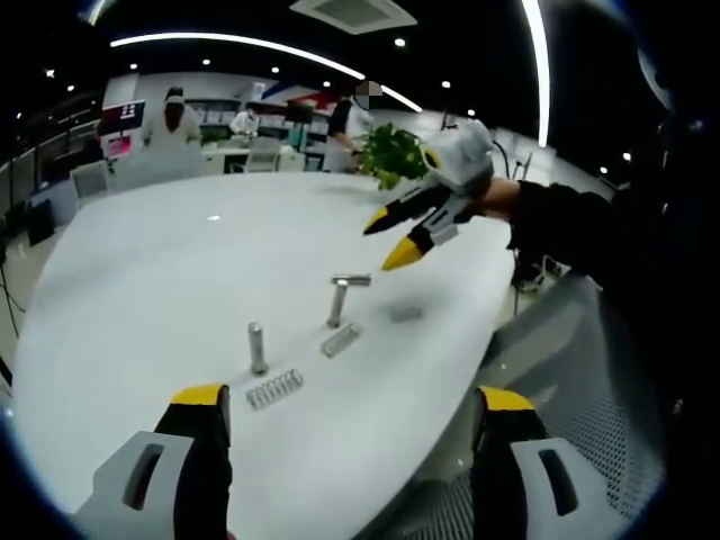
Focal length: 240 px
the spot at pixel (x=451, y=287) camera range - 43.1 cm
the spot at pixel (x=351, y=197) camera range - 91.1 cm
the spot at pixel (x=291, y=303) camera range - 29.5 cm
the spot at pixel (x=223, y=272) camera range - 31.3 cm
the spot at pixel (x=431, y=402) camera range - 21.0 cm
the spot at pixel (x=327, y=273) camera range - 37.5 cm
